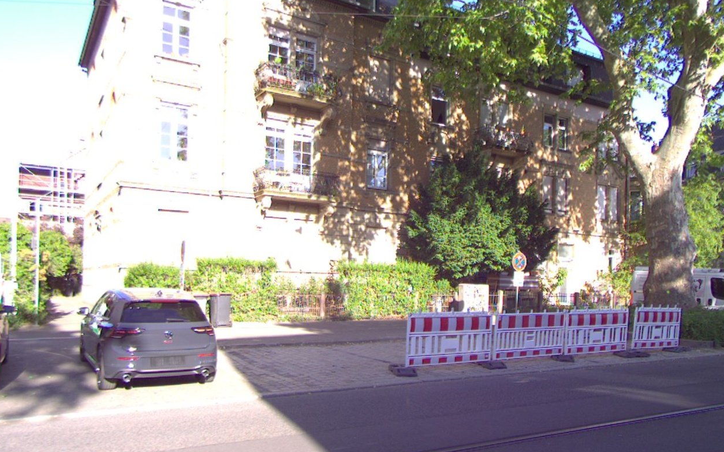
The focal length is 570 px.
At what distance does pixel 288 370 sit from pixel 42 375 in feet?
12.9

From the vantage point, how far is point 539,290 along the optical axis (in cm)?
2990

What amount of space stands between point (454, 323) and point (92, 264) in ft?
70.9

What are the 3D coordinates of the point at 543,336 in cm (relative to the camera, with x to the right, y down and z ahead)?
(397, 233, 1245)

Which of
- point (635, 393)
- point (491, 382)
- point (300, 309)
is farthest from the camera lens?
point (300, 309)

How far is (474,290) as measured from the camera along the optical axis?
78.8 ft

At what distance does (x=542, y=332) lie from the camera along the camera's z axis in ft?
40.9

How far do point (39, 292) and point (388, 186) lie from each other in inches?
599

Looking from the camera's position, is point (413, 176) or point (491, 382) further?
point (413, 176)

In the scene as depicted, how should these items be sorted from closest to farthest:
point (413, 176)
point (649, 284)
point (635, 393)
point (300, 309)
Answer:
point (635, 393) < point (649, 284) < point (300, 309) < point (413, 176)

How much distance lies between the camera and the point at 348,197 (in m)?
25.6

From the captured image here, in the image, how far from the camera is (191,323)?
335 inches

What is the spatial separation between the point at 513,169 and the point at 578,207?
396 inches

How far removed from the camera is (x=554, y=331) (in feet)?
41.5

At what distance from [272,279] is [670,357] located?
12.2 m

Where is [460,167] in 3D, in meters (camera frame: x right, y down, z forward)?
(4.31, -2.44, 25.54)

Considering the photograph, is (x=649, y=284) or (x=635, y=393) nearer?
(x=635, y=393)

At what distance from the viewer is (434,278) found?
27.9 metres

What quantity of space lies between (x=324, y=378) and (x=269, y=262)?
10454 millimetres

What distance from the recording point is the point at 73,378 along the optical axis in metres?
8.81

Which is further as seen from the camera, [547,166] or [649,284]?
[547,166]

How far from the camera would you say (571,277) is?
3314 centimetres

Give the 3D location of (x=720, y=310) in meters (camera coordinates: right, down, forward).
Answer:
(10.51, 2.39, 16.82)
